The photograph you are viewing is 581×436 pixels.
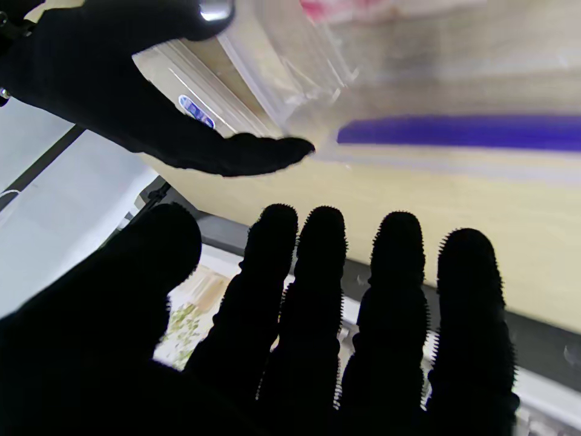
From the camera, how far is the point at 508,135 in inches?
8.39

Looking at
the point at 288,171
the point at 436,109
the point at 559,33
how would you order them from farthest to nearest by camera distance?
the point at 288,171, the point at 436,109, the point at 559,33

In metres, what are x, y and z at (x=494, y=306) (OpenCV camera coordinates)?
(0.062, 0.027, 0.106)

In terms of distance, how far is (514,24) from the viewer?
0.536 ft

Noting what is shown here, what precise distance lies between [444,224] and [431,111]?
0.127 meters

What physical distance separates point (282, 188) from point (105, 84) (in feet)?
0.918

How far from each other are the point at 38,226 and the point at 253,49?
1.086 meters

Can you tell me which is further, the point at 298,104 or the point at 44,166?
the point at 44,166

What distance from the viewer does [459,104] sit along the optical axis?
0.698 feet

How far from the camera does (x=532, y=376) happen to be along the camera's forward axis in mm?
400

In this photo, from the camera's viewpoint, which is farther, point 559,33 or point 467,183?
point 467,183

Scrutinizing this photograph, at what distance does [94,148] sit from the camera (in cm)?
107.0

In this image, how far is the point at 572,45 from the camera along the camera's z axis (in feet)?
0.522

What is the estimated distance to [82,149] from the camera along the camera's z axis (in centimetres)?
104.5

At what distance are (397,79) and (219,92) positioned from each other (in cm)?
18.2

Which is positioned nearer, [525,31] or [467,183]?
[525,31]

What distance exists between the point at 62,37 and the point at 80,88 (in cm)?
2.3

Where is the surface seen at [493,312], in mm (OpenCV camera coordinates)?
(61, 29, 105)

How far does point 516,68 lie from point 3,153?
1.190 meters

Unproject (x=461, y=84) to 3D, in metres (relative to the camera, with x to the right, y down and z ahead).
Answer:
(0.099, -0.078, 0.202)

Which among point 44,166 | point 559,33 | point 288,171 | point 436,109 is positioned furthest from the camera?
point 44,166

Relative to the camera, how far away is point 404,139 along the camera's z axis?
0.257 metres

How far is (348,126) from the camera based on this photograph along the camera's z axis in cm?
27.5
